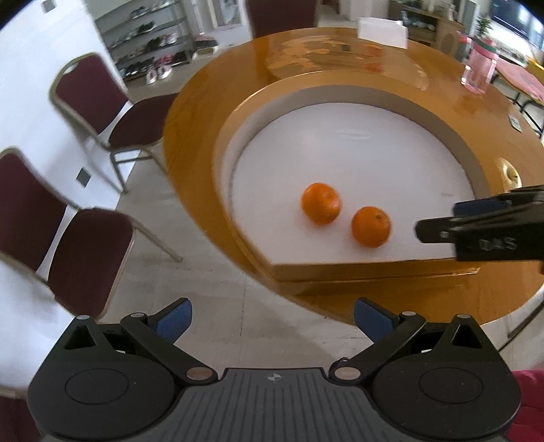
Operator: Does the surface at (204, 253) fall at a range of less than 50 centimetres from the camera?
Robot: no
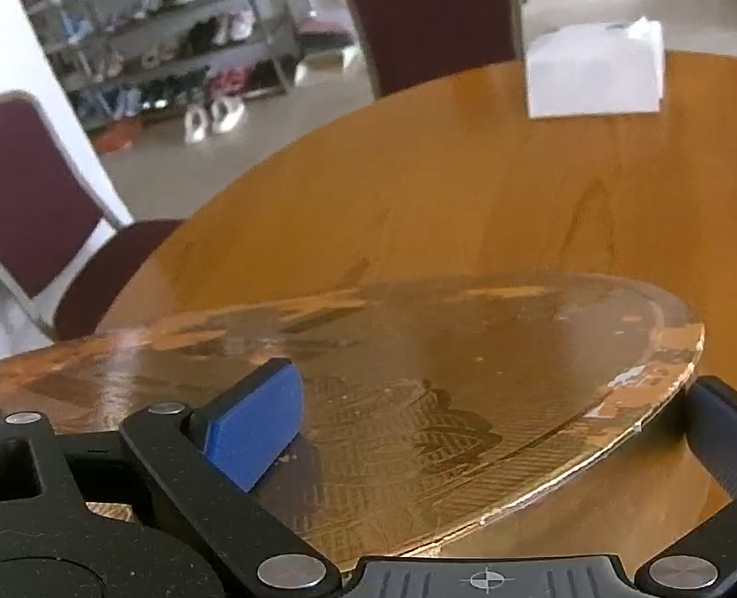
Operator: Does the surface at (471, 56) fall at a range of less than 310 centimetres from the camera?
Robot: yes
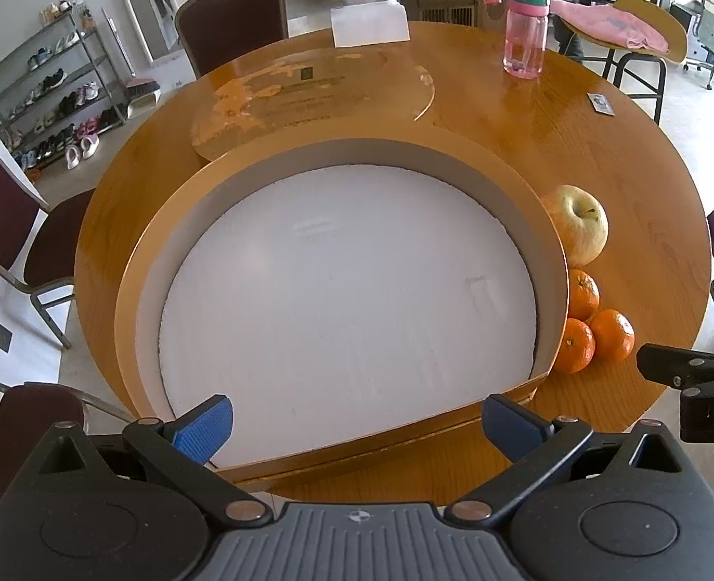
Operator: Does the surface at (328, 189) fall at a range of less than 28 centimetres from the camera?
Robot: no
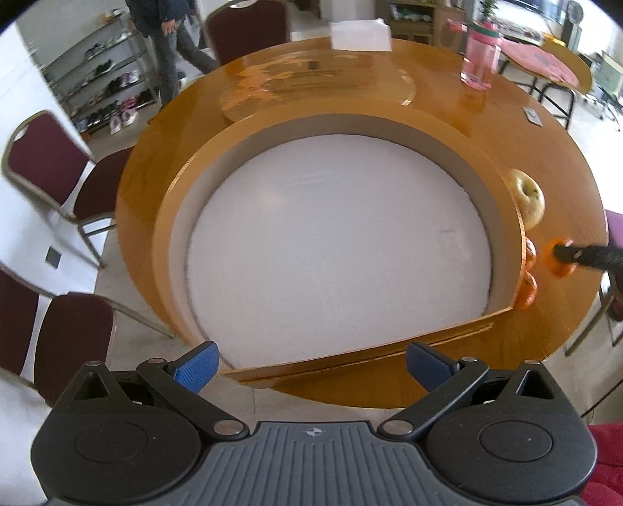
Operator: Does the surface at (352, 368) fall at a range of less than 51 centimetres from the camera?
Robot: yes
